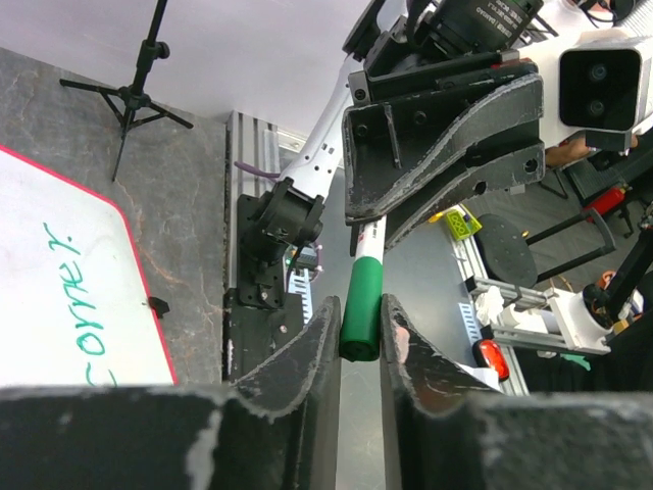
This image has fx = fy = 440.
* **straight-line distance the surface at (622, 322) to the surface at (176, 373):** 1003 mm
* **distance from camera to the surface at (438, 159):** 191 mm
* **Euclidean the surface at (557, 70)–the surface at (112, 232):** 491 mm
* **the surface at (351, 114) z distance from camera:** 223 mm
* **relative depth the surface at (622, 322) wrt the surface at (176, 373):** 468 mm
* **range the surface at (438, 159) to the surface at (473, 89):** 50 mm
